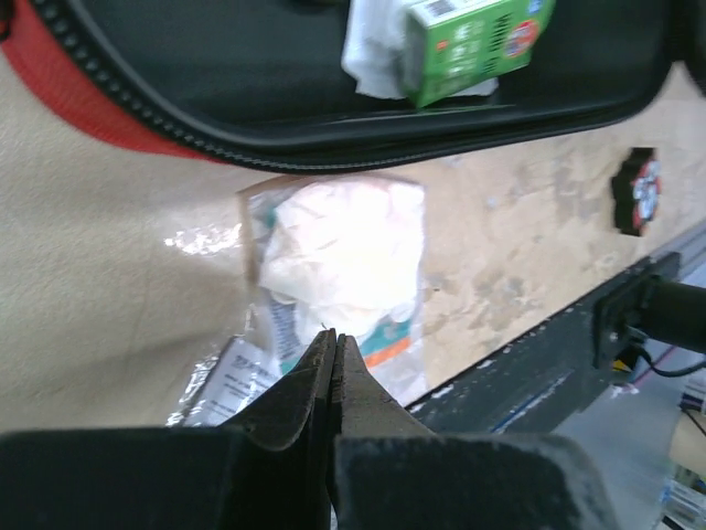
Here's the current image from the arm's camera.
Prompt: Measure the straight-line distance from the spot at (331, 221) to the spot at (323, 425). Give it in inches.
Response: Best guess: 4.9in.

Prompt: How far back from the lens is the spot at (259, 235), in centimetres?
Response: Somewhere near 17.0cm.

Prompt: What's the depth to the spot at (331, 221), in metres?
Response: About 0.191m.

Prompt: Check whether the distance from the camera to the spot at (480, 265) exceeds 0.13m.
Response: Yes.

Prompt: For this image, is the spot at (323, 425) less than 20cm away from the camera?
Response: Yes.

